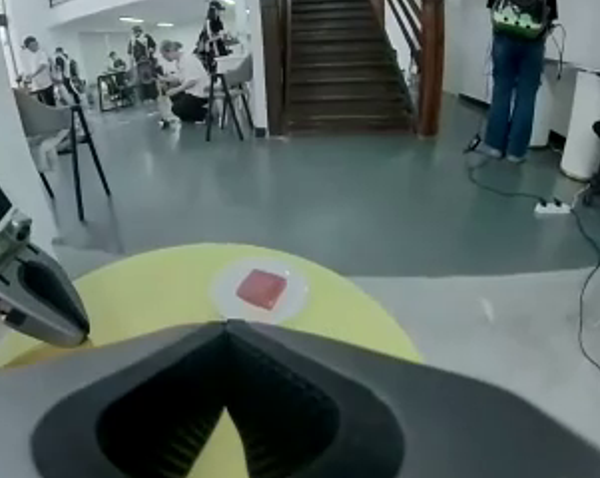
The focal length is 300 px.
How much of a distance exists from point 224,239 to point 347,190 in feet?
2.571

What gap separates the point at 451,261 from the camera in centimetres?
122.7

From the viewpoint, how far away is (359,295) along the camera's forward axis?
48.9 centimetres

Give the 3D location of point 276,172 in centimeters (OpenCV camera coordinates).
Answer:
(-15.1, -43.8, 195.4)

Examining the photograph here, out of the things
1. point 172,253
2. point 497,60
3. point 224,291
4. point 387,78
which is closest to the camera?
point 224,291

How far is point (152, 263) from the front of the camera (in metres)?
0.524

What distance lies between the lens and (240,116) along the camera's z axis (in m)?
3.059

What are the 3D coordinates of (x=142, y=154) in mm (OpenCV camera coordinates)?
(-1362, -713, 2295)

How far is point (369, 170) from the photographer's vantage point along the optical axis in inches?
77.29

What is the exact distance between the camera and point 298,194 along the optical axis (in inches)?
66.97

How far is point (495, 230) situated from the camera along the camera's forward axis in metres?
1.390

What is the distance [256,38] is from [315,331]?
2.443 meters

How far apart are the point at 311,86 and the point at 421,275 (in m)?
2.336

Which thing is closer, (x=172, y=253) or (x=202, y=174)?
(x=172, y=253)

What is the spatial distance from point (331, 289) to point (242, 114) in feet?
9.901

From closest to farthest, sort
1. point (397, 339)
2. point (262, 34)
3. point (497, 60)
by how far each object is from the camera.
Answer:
point (397, 339), point (497, 60), point (262, 34)

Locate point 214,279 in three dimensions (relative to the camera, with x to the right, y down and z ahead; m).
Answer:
(-0.142, 0.072, 0.498)

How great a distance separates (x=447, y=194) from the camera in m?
1.691

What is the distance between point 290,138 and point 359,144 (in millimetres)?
602

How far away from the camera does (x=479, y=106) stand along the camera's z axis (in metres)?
3.508

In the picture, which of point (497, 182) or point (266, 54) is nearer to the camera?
point (497, 182)

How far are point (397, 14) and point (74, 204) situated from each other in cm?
366.4

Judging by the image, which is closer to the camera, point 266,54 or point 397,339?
point 397,339
